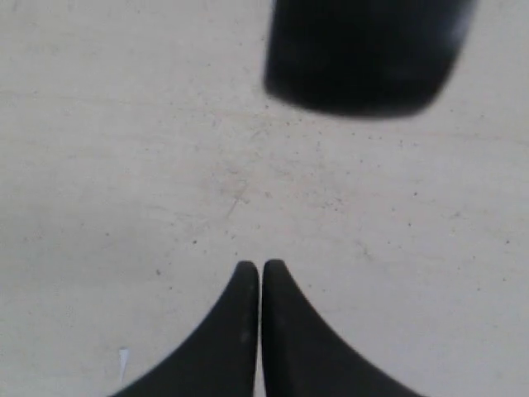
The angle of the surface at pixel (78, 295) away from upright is 90 degrees.
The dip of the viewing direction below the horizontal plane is 77 degrees.
